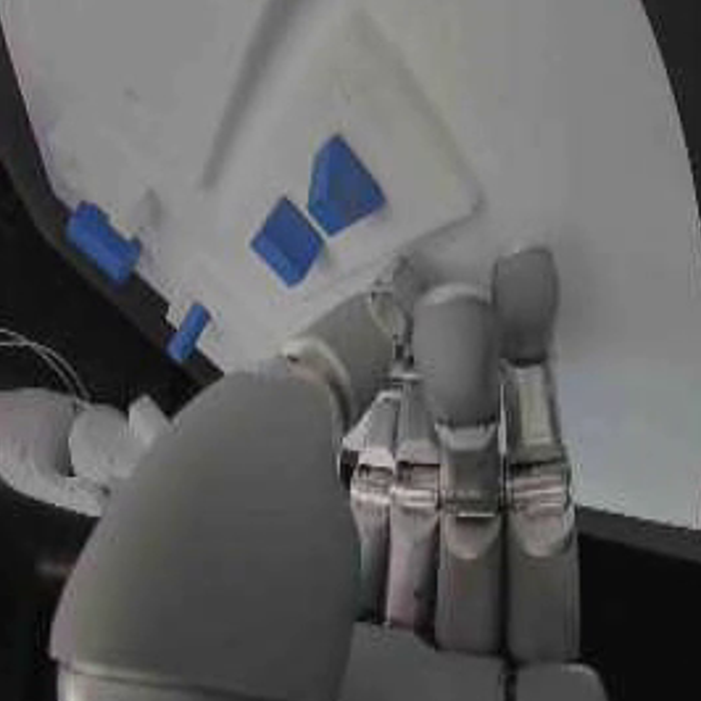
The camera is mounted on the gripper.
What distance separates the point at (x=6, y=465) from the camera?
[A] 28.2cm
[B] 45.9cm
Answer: [A] 28.2cm
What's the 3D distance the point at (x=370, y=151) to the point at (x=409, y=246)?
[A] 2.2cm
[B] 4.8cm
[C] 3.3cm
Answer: [C] 3.3cm
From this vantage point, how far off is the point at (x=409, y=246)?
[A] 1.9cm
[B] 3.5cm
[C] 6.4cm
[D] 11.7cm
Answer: [D] 11.7cm
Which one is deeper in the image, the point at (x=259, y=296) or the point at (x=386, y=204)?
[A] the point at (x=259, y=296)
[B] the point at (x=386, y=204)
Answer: [A] the point at (x=259, y=296)
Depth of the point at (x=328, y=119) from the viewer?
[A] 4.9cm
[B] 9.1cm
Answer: [B] 9.1cm
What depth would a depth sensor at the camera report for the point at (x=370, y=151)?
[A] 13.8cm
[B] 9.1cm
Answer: [B] 9.1cm
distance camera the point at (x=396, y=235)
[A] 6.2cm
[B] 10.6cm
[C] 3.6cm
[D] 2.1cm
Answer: [B] 10.6cm
